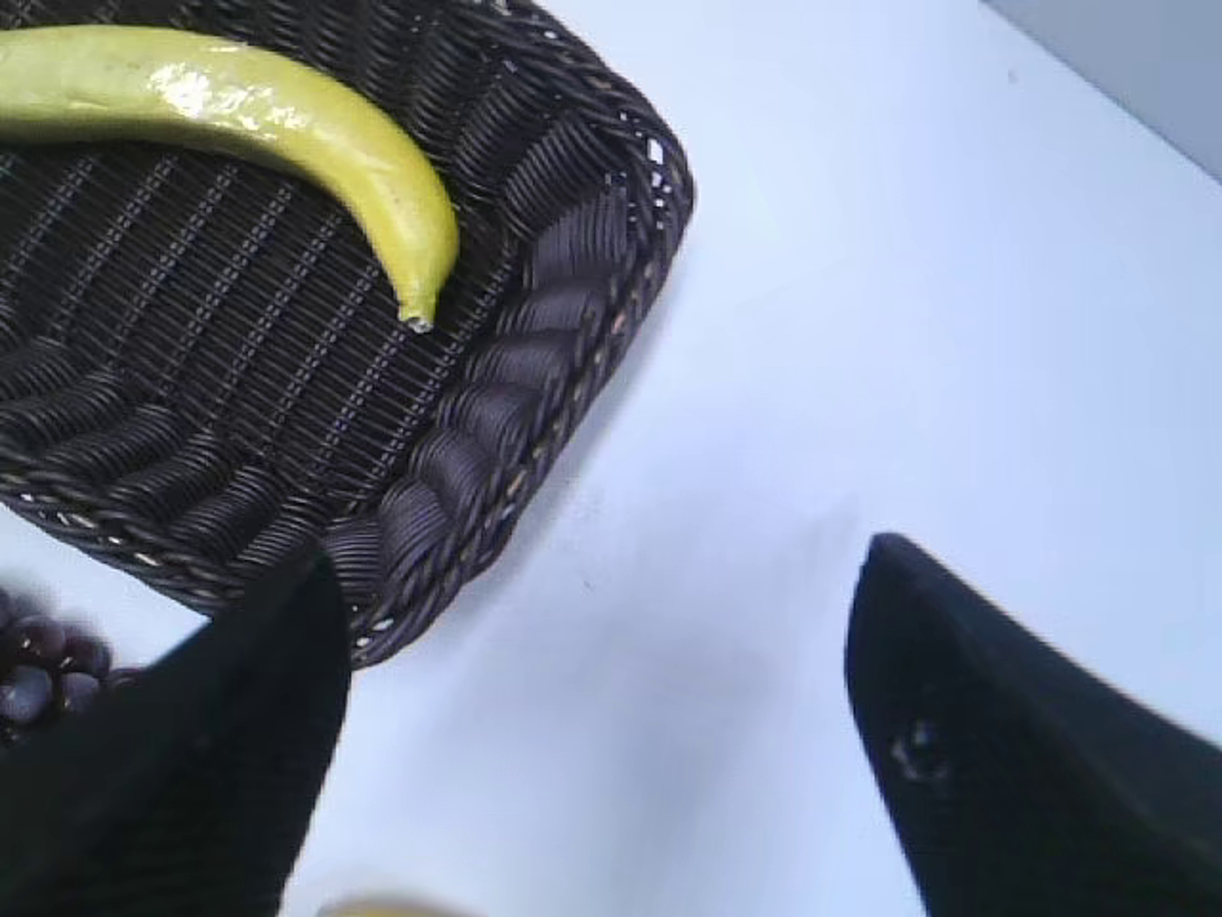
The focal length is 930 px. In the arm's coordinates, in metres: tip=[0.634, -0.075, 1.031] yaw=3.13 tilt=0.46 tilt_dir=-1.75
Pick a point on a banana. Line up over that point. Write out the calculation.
Banana: at (193, 90)
Spot straight below the gripper: (542, 503)
Offset right in the picture ≈ -0.120 m
Offset up in the picture ≈ 0.144 m
Picture right, in the arm's axes = (cos(yaw), sin(yaw)) = (cos(3.13), sin(3.13)) = (-1.000, 0.012)
Picture up, in the arm's axes = (-sin(yaw), cos(yaw)) = (-0.012, -1.000)
Move = offset right × picture right + offset up × picture up = -0.120 × (-1.000, 0.012) + 0.144 × (-0.012, -1.000) = (0.118, -0.145) m
Target = tip + move = (0.634, -0.075) + (0.118, -0.145) = (0.752, -0.220) m
Length of the move = √(0.118² + (-0.145)²) = 0.187 m
Lined up before the move (within 0.02 m)? 0.187 ≥ 0.02, so no
